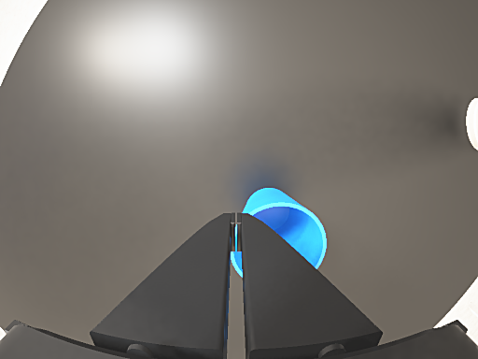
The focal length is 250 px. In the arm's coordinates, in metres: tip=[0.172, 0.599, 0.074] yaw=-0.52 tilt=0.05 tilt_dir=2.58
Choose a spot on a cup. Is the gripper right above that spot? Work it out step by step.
Cup: at (286, 224)
Where the gripper would land: (242, 175)
Gap right in the image ~ 0.054 m
Gap up in the image ~ -0.058 m
Image right, in the arm's axes = (cos(yaw), sin(yaw)) = (cos(-0.52), sin(-0.52)) = (0.868, -0.497)
Image up, in the arm's axes = (-sin(yaw), cos(yaw)) = (0.497, 0.868)
Move = gap right * image right + gap up * image up = 0.054 * (0.868, -0.497) + (-0.058) * (0.497, 0.868) = (0.018, -0.077) m
Goal = tip + move = (0.172, 0.599) + (0.018, -0.077) = (0.190, 0.522) m
Length of the move = sqrt(0.018**2 + (-0.077)**2) = 0.079 m
Lined up (within 0.02 m)? 0.079 >= 0.02, so no
